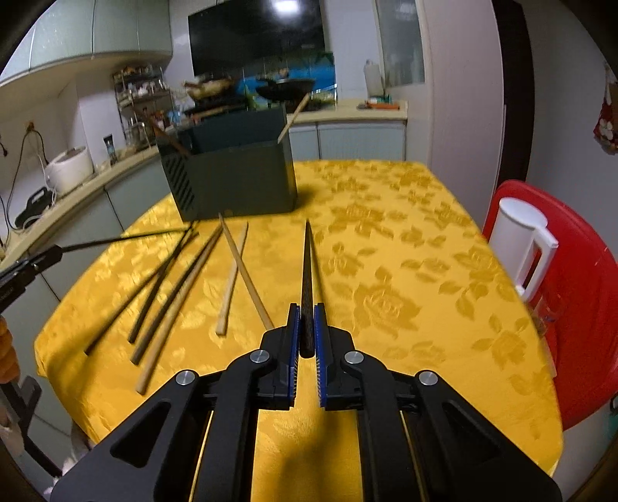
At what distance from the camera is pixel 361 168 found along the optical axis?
51.1 centimetres

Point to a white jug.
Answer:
(520, 239)

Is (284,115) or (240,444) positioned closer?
(240,444)

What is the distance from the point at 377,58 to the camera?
105.5 centimetres

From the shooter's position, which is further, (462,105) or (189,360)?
(462,105)

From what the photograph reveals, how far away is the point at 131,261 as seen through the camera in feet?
1.02

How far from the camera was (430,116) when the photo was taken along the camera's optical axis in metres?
0.60

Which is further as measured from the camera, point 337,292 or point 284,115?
point 284,115

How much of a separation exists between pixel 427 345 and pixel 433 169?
73.5cm

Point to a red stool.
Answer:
(587,309)

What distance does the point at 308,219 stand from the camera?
34.5 cm

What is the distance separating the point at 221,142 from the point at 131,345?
0.32 m

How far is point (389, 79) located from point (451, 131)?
731 mm

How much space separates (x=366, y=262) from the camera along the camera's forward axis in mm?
255

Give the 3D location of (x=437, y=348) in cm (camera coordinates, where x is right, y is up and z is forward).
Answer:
(10.4, -7.6, 15.9)

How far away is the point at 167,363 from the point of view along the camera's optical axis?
17.1cm

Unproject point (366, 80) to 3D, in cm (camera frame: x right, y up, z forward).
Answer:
(35.9, 104.9, 112.5)

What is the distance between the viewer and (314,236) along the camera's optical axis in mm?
307

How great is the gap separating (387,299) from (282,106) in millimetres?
293
